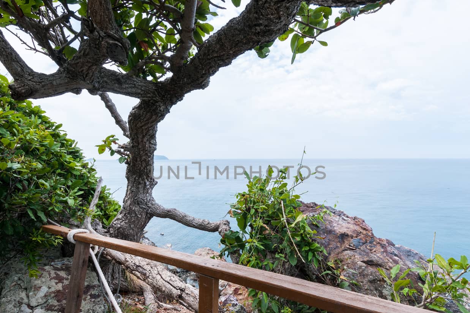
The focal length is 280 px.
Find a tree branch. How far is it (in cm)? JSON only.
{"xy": [190, 219], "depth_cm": 277.2}
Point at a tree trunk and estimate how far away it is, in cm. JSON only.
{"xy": [139, 171], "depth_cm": 256.5}
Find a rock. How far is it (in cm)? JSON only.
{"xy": [366, 254], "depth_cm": 215.2}
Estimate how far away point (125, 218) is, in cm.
255.8
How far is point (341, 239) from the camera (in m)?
2.273
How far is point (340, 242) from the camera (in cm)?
226.3
